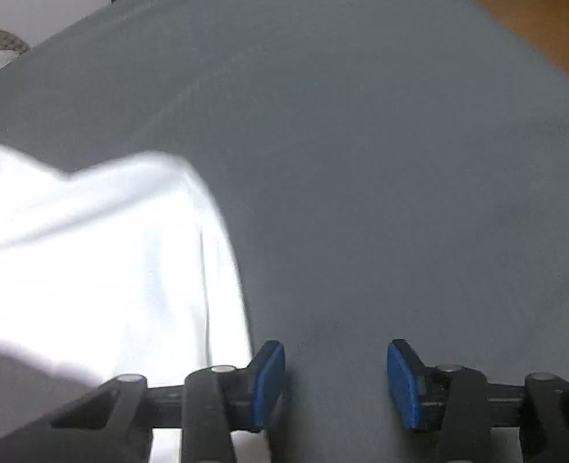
Tell me the distance from the viewpoint to point x=568, y=158.
[a] 0.958 metres
[b] 0.252 metres
[c] 0.614 metres
[d] 0.394 metres
b
How far is point x=168, y=334 to point x=513, y=293?
[a] 0.191 metres
[b] 0.357 metres
a
Checking: how far is point x=351, y=89 from my camera right now?
[a] 0.323 metres
[b] 0.602 metres
a
If I'm looking through this camera, how far away is point x=168, y=334?
[a] 0.126 metres
[b] 0.225 metres
b
